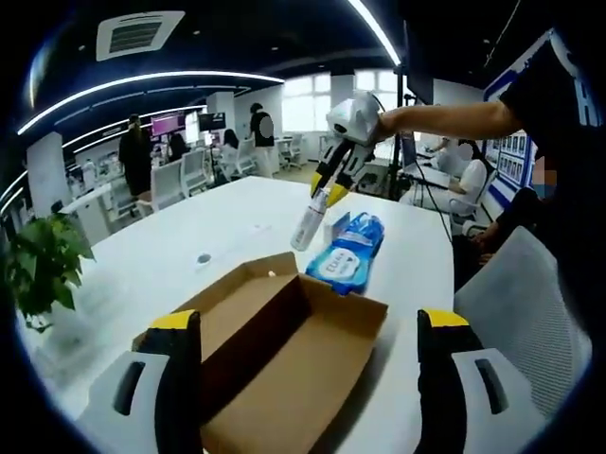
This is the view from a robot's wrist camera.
Q: Which object lies further away from the lens, the box at column 274, row 350 or the spot at pixel column 200, row 69? Reply in plain English.
A: Looking at the box at column 274, row 350 and the spot at pixel column 200, row 69, the one further back is the spot at pixel column 200, row 69.
Q: Which object lies further away from the lens, the spot at pixel column 176, row 307 or the spot at pixel column 162, row 150? Reply in plain English.
A: Looking at the spot at pixel column 176, row 307 and the spot at pixel column 162, row 150, the one further back is the spot at pixel column 162, row 150.
Q: Which object lies further away from the lens, the spot at pixel column 263, row 65 or the spot at pixel column 473, row 185? Reply in plain English.
A: Looking at the spot at pixel column 263, row 65 and the spot at pixel column 473, row 185, the one further back is the spot at pixel column 263, row 65.
Q: Which object lies further away from the lens, the spot at pixel column 176, row 82 or the spot at pixel column 242, row 127? Reply in plain English.
A: Looking at the spot at pixel column 176, row 82 and the spot at pixel column 242, row 127, the one further back is the spot at pixel column 242, row 127.
Q: how far is the box at column 274, row 350 from the spot at pixel column 162, row 150 in real life
Give it in metres. Round it. Reply in plain English.
A: A straight line from the spot at pixel column 162, row 150 to the box at column 274, row 350 would be 3.3 meters long.
Q: how far apart the spot at pixel column 473, row 185 and the spot at pixel column 263, row 65
Give it in metres. Round it. Reply in plain English.
A: The distance from the spot at pixel column 473, row 185 to the spot at pixel column 263, row 65 is 5.3 meters.
